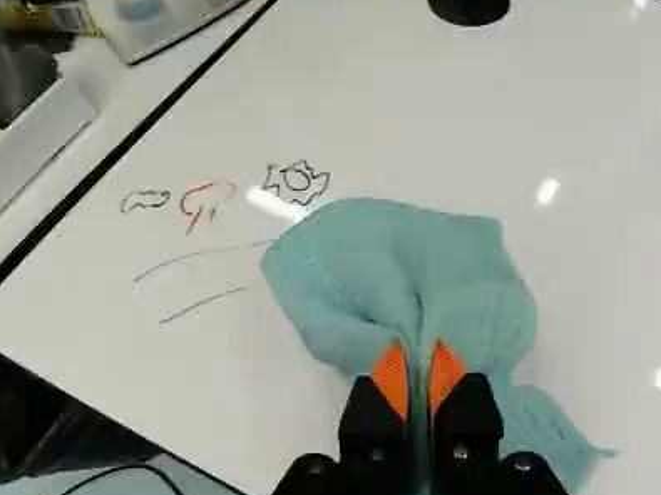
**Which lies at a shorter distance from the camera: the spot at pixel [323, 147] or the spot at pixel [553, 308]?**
the spot at pixel [553, 308]

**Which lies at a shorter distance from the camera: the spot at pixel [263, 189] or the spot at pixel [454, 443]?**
the spot at pixel [454, 443]

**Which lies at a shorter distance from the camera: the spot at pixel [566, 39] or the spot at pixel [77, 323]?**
the spot at pixel [77, 323]

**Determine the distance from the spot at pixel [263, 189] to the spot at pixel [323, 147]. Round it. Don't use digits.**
six centimetres

